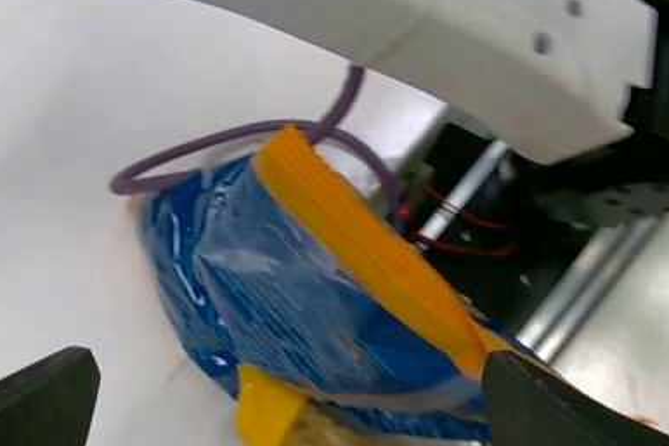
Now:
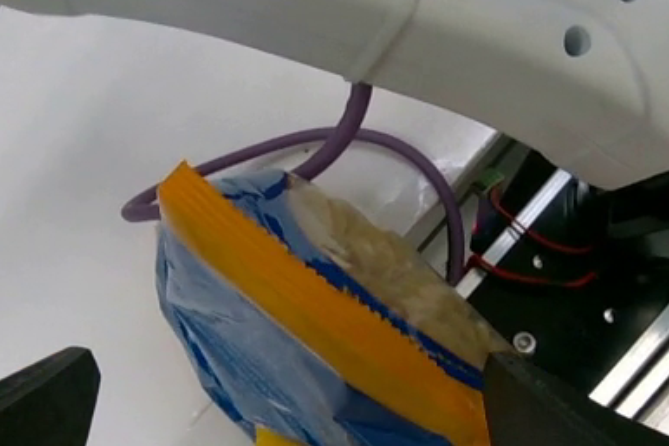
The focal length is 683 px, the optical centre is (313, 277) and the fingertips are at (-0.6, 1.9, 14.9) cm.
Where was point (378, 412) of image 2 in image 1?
[400, 332]
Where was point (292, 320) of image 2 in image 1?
[348, 254]
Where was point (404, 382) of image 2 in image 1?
[426, 306]
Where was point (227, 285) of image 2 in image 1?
[297, 226]
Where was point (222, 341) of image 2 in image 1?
[245, 287]
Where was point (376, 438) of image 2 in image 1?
[391, 356]
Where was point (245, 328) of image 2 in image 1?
[288, 270]
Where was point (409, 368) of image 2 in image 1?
[431, 294]
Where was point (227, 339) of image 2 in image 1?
[253, 285]
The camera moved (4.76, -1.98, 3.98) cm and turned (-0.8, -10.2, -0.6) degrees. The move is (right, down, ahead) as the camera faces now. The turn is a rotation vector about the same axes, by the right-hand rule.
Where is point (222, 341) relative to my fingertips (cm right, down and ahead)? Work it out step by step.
Match in image 1: (245, 287)
Lens distortion: small
With the camera's turn undone = (245, 287) rotated by (0.8, 10.2, 0.6) degrees = (367, 277)
Shift in x = 367 - 222 = 145 px
Pixels from centre = 367 - 313 = 54 px
Depth = (focal length * move right - pixels from centre * move ahead) / shift = (683 * 4.76 - 54 * 3.98) / 145 = (3251.08 - 214.92) / 145 = 3036.16 / 145 = 20.9 cm
Right of the camera = (x - centre x) * depth / focal length = (222 - 313) * 20.9 / 683 = -2.8 cm
Down from the camera = (y - centre y) * depth / focal length = (341 - 277) * 20.9 / 683 = 2.0 cm
From the fingertips = (right, down, depth) - fingertips = (-2.8, 2.0, 20.9) - (-0.6, 1.9, 14.9) = (-2.2, 0.1, 6.0) cm
Between the fingers? no
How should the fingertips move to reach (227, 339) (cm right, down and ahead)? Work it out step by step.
Match in image 1: (253, 285)
Lens distortion: small
With the camera's turn undone = (253, 285) rotated by (0.8, 10.2, 0.6) degrees = (375, 275)
Shift in x = 375 - 227 = 148 px
Pixels from centre = 375 - 313 = 62 px
Depth = (focal length * move right - pixels from centre * move ahead) / shift = (683 * 4.76 - 62 * 3.98) / 148 = (3251.08 - 246.76) / 148 = 3004.32 / 148 = 20.3 cm
Right of the camera = (x - centre x) * depth / focal length = (227 - 313) * 20.3 / 683 = -2.6 cm
Down from the camera = (y - centre y) * depth / focal length = (339 - 277) * 20.3 / 683 = 1.8 cm
From the fingertips = (right, down, depth) - fingertips = (-2.6, 1.8, 20.3) - (-0.6, 1.9, 14.9) = (-2.0, -0.1, 5.4) cm
Between the fingers? no
